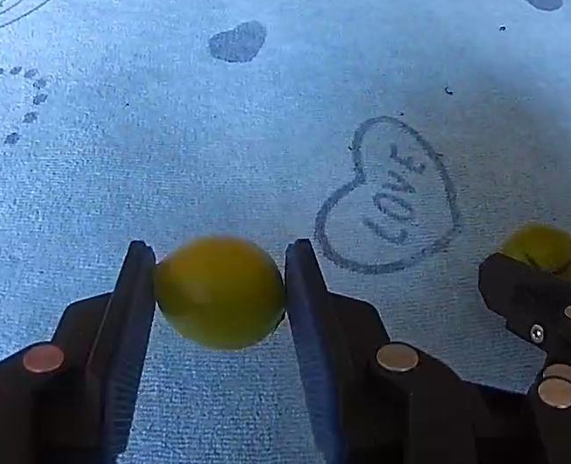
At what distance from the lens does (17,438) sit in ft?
0.207

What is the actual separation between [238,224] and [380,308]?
0.202 ft

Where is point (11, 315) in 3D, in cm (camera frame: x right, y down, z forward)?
(-9.3, 3.3, 17.0)

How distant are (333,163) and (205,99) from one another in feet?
0.230

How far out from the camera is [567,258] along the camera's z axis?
16.8 centimetres

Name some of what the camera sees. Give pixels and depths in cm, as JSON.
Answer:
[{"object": "yellow-green lemon", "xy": [219, 292], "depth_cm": 11.6}]

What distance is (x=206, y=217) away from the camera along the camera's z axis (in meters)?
0.203

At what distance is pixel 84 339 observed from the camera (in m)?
0.088

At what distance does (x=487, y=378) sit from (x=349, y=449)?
0.362 ft

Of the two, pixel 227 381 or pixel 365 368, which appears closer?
pixel 365 368

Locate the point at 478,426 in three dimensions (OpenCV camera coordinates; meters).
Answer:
(0.030, 0.032, 0.077)

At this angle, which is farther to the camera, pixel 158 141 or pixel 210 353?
pixel 158 141

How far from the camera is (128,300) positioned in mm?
100

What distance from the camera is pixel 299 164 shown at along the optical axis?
22.3 cm

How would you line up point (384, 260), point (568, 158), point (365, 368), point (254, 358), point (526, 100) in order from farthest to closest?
point (526, 100) → point (568, 158) → point (384, 260) → point (254, 358) → point (365, 368)

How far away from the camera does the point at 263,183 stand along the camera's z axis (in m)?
0.216

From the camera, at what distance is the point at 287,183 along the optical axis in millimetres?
216

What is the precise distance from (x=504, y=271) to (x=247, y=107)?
0.141 metres
